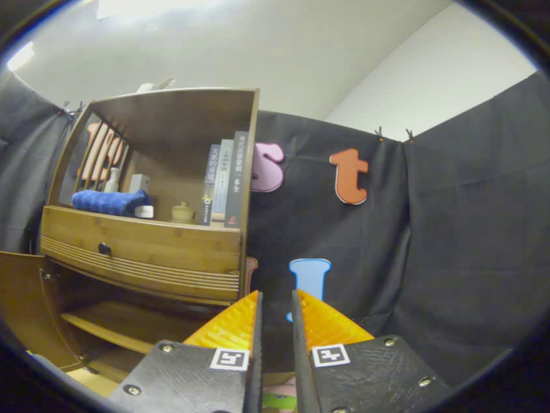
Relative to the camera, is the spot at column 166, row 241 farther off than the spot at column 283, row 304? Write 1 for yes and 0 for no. 0
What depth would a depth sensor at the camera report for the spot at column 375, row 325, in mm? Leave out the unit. 700
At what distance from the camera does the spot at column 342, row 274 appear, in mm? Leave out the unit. 737
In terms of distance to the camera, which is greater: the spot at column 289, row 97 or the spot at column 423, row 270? spot at column 289, row 97
